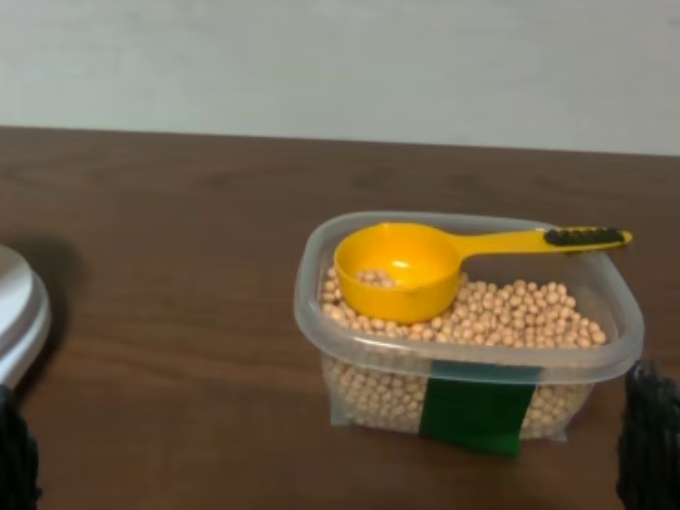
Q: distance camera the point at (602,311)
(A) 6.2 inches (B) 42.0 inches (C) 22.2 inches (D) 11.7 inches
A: D
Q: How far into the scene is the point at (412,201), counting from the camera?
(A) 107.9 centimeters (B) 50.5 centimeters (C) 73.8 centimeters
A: B
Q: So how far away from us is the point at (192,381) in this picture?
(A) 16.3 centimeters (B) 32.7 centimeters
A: B
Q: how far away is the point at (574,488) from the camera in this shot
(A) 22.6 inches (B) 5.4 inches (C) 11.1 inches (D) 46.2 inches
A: C
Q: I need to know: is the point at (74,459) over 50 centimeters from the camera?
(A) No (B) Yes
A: A
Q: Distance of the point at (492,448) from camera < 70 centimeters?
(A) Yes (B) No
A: A
